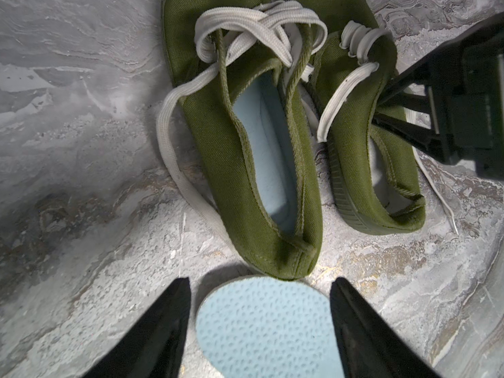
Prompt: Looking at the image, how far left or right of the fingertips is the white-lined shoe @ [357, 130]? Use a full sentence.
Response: I need to move sideways to line up with the white-lined shoe @ [357, 130], and the move is 7.4 centimetres right.

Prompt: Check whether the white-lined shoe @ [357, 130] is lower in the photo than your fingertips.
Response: No.

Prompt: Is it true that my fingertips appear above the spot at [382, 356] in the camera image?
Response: Yes.

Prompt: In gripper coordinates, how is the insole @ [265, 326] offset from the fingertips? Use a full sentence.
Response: Along the gripper's own axes, the insole @ [265, 326] is offset from the fingertips by 0.3 centimetres right, 11.0 centimetres down and 5.0 centimetres forward.

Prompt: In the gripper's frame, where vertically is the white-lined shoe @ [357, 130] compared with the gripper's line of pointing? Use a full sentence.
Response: The tool-frame vertical offset from the gripper line to the white-lined shoe @ [357, 130] comes out to 3.0 centimetres up.

